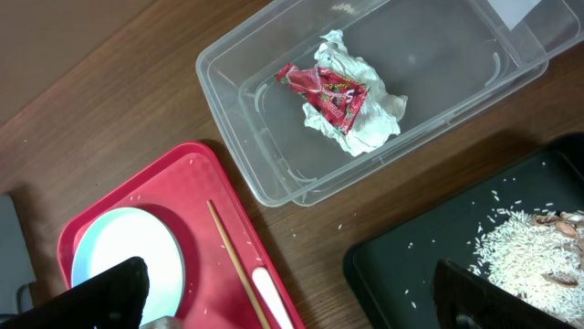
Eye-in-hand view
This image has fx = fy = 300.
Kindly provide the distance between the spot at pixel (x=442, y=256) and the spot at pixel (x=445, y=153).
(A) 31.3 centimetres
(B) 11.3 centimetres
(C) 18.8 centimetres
(B) 11.3 centimetres

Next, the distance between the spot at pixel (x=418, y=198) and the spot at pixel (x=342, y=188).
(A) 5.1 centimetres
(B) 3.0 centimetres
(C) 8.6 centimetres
(C) 8.6 centimetres

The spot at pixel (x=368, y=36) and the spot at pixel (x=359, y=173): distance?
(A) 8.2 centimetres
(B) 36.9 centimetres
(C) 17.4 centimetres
(C) 17.4 centimetres

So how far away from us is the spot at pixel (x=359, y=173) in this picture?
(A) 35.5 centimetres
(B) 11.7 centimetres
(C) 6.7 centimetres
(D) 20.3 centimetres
(A) 35.5 centimetres

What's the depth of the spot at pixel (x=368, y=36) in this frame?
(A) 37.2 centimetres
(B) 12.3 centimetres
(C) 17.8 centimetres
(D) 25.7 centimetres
(A) 37.2 centimetres

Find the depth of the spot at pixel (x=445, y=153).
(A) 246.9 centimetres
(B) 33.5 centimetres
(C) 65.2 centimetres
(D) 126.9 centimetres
(B) 33.5 centimetres

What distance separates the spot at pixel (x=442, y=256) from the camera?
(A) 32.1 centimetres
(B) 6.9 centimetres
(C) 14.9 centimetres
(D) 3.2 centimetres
(A) 32.1 centimetres

